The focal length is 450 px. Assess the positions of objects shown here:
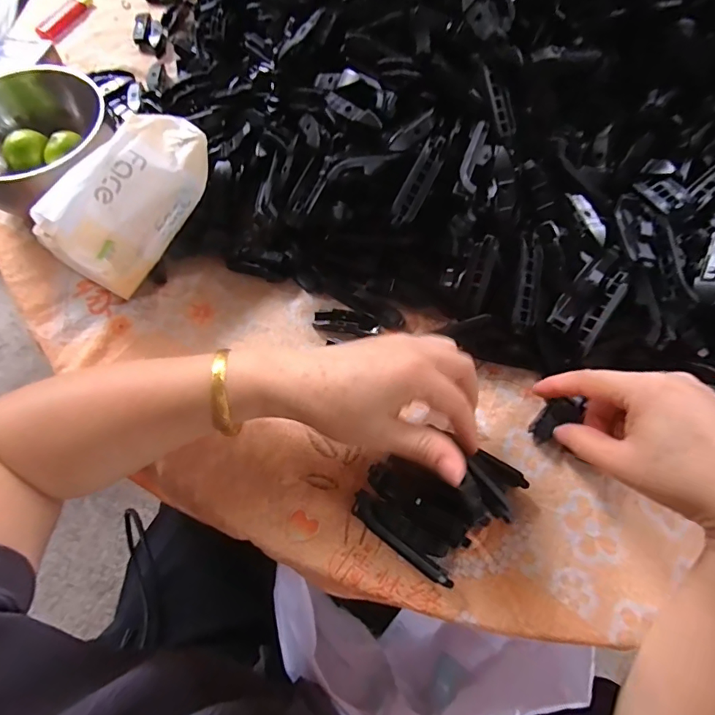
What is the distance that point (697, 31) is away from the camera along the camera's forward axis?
341 mm

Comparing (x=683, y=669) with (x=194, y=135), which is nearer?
(x=683, y=669)

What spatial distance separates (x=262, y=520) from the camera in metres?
0.296

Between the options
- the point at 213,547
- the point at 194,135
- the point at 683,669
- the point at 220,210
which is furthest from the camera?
the point at 213,547

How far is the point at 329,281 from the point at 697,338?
10.73 inches

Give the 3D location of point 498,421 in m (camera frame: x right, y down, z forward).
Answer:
(0.101, 0.046, 0.337)

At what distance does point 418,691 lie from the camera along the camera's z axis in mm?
581

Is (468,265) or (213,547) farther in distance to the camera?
(213,547)

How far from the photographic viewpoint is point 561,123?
368 mm

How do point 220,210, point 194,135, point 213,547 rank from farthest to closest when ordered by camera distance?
1. point 213,547
2. point 220,210
3. point 194,135

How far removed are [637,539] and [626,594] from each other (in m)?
0.034

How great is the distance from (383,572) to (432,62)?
367 mm

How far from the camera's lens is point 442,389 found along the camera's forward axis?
0.848ft

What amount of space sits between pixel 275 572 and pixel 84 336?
1.098 feet

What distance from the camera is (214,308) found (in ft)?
1.160

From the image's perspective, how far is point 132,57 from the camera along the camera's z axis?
1.550ft

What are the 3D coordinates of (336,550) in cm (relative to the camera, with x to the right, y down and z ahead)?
(-1.5, 12.4, 29.3)

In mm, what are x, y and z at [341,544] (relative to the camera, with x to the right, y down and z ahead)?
(-12, 121, 295)

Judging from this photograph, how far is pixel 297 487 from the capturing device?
305mm

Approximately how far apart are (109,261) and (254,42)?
0.231 metres

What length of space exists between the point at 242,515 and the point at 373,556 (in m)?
0.090

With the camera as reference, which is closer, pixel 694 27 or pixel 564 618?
pixel 564 618

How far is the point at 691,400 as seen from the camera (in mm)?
265
